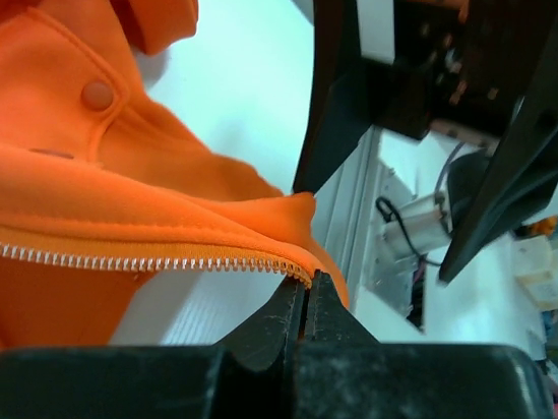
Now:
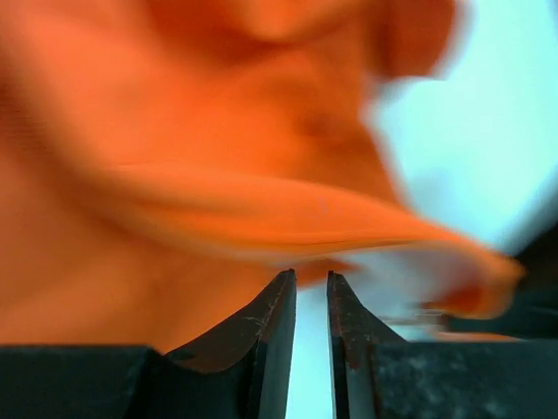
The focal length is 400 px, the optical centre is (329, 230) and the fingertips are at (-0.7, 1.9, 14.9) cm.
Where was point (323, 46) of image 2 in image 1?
[66, 4]
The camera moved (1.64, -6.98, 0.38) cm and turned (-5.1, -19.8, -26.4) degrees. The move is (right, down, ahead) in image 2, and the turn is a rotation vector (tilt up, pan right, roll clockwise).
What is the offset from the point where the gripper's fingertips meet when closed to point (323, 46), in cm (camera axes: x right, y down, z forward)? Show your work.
Same point in image 1: (66, 4)
Lens distortion: small
With the camera's turn undone = (66, 4) rotated by (5.1, 19.8, 26.4) degrees = (341, -78)
Parallax in y = -78 − 46 = -124 px
Pixels from centre = -78 − 230 = -308 px
Depth = (focal length × move down − pixels from centre × move ahead) / parallax = (400 × (-6.98) − (-308) × 0.38) / (-124) = (-2792 − (-117.04)) / (-124) = -2674.96 / (-124) = 21.6 cm
Right of the camera = (x − centre x) × depth / focal length = (323 − 329) × 21.6 / 400 = -0.3 cm
Down from the camera = (y − centre y) × depth / focal length = (46 − 230) × 21.6 / 400 = -9.9 cm
From the fingertips = (right, down, depth) − fingertips = (-0.3, -9.9, 21.6) − (-0.7, 1.9, 14.9) = (0.4, -11.8, 6.7) cm
Would closing now pinch that exact spot? no
